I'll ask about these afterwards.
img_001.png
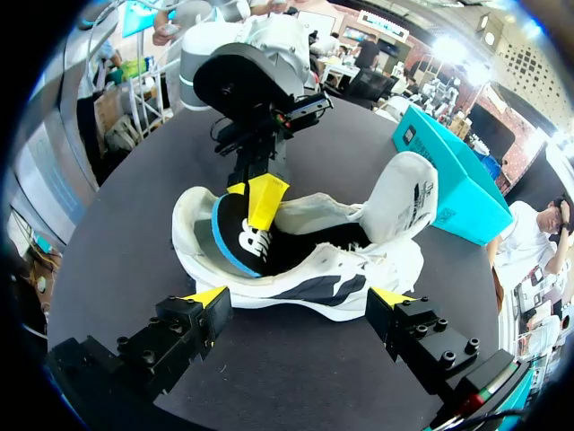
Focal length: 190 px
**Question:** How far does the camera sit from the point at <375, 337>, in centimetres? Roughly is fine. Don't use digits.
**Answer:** nineteen centimetres

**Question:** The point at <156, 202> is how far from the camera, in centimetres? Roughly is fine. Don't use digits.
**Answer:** twenty-three centimetres

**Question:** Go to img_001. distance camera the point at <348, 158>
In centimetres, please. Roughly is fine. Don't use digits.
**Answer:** thirty-nine centimetres

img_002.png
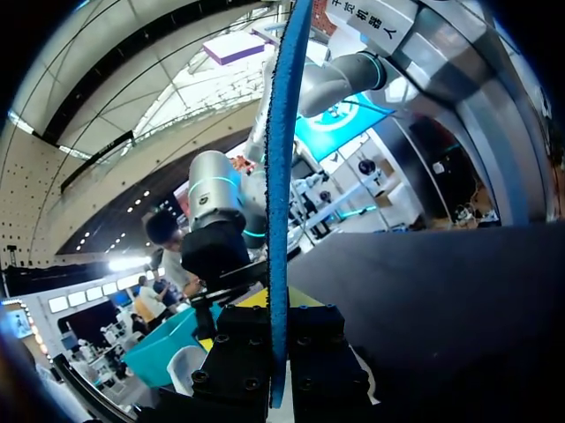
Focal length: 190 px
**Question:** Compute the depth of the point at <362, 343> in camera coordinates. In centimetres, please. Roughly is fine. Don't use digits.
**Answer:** twenty-one centimetres

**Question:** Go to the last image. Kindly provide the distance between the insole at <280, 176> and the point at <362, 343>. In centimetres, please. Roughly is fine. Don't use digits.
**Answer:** twenty-eight centimetres

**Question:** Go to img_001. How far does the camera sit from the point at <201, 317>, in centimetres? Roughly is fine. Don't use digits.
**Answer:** seven centimetres

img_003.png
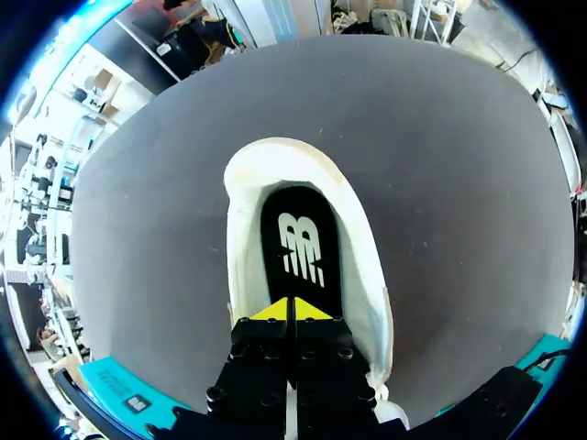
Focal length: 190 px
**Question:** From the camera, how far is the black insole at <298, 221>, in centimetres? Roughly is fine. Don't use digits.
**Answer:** thirteen centimetres

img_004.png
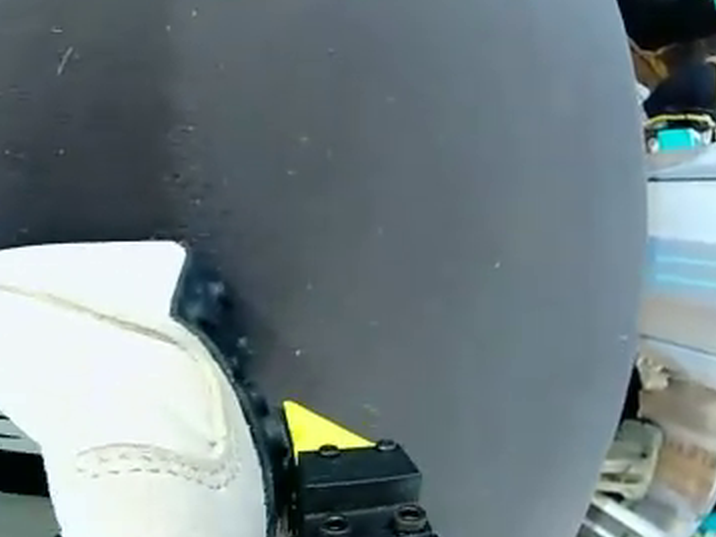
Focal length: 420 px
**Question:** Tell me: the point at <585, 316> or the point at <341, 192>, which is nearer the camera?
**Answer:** the point at <341, 192>

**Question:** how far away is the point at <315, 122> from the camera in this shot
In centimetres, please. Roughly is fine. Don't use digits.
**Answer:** fifteen centimetres

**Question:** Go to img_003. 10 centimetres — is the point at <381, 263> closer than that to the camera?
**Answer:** no

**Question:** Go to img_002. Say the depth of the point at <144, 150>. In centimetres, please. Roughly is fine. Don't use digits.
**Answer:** four hundred sixty-three centimetres

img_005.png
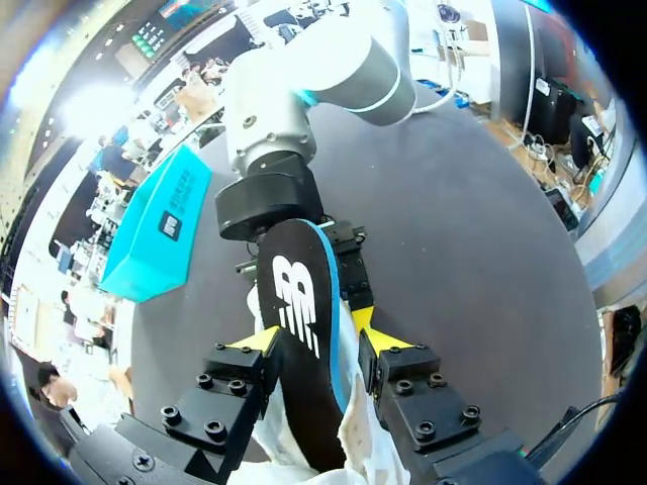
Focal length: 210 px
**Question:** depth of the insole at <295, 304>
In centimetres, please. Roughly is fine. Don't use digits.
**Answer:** twelve centimetres

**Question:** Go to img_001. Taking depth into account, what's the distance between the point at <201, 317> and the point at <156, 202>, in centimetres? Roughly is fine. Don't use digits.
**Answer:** twenty-five centimetres

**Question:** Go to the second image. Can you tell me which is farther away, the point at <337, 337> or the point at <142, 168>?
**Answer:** the point at <142, 168>

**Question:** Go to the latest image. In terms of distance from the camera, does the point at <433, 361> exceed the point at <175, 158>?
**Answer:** no

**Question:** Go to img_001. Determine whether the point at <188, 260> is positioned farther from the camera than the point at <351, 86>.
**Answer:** no

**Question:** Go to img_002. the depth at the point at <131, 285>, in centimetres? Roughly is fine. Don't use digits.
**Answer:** four hundred forty-seven centimetres

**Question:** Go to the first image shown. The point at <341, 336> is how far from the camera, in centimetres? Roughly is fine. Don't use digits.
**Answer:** nineteen centimetres

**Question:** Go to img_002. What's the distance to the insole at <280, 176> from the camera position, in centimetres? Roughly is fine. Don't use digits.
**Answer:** six centimetres

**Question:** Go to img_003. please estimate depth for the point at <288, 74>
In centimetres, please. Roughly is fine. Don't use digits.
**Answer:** twenty-two centimetres

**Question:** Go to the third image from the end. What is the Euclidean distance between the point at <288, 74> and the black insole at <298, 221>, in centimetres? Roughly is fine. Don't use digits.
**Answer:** twenty-three centimetres

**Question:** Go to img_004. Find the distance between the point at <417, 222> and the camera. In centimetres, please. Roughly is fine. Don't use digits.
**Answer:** seventeen centimetres

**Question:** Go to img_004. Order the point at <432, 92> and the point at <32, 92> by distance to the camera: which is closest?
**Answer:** the point at <32, 92>

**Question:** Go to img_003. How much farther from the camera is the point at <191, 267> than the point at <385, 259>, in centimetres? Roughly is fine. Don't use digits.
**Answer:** four centimetres

